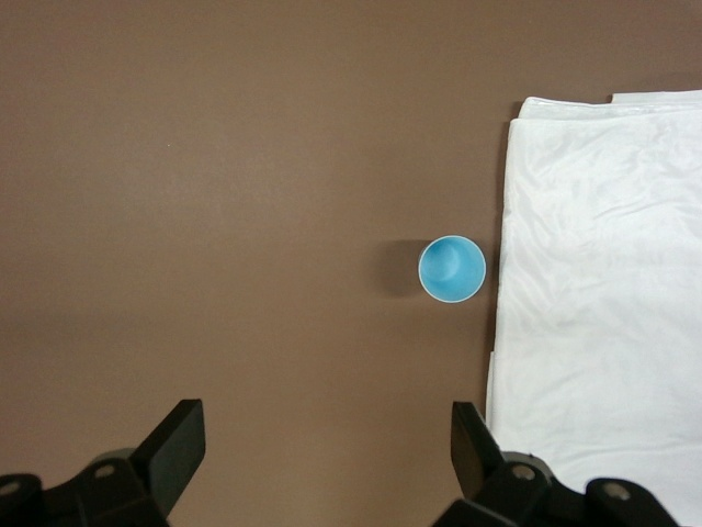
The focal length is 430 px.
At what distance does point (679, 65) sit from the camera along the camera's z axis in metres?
0.53

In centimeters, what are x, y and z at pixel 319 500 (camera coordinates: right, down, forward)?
(-5.0, 33.5, 61.2)

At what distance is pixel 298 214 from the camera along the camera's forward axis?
56.3cm

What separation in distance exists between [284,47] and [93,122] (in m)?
0.27

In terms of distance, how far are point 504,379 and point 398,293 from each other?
183 millimetres

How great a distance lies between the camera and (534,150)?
53.8cm

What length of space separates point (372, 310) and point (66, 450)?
490mm

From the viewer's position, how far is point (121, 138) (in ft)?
1.83

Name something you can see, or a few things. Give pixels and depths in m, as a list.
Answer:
- cloth [603, 309]: 0.558 m
- cup [450, 270]: 0.565 m

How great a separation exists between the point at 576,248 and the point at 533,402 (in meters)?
0.21

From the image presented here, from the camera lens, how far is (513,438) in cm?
57.8

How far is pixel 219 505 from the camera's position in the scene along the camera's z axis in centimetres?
61.6

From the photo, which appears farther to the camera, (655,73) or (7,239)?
(7,239)

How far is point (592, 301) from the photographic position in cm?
55.7

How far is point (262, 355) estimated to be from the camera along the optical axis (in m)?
0.59

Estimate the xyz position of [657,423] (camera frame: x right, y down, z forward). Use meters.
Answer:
(0.408, 0.209, 0.567)

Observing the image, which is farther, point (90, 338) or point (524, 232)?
point (90, 338)
